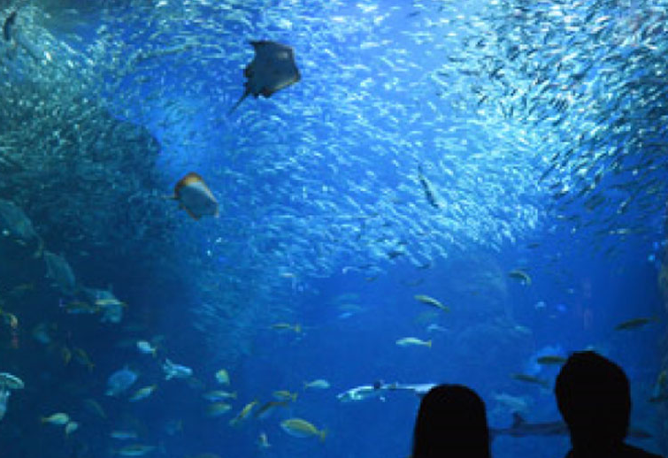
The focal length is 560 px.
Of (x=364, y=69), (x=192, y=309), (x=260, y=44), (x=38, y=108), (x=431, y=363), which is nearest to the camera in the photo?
(x=260, y=44)

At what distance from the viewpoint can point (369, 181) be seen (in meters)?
18.7

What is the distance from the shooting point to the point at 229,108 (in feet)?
41.1

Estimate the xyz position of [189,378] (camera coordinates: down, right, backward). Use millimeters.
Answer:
(3284, -3143, -12294)

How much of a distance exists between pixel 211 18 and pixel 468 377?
14988mm

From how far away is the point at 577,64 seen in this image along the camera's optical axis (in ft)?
31.9

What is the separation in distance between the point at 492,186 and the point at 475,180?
66cm

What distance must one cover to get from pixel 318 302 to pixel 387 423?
20.3ft

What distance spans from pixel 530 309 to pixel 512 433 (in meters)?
24.3

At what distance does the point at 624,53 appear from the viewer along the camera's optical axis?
9.31 m

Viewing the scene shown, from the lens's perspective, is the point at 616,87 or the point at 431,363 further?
the point at 431,363

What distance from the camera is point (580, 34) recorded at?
30.8ft

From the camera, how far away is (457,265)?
2147cm

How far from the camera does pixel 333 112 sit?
47.6 feet

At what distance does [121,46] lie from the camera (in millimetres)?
10756

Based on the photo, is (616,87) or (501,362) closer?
(616,87)

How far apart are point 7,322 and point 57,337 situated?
4.00 ft

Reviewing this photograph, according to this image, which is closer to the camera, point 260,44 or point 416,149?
point 260,44

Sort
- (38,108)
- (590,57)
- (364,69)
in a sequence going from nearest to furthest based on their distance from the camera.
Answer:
1. (590,57)
2. (38,108)
3. (364,69)

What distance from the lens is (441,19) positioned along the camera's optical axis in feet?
37.3

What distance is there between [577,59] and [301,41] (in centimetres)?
529

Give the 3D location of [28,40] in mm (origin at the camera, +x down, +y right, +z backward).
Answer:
(-3377, -5468, -10514)

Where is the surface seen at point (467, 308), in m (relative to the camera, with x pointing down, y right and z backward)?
(2.99, 5.04, -20.87)
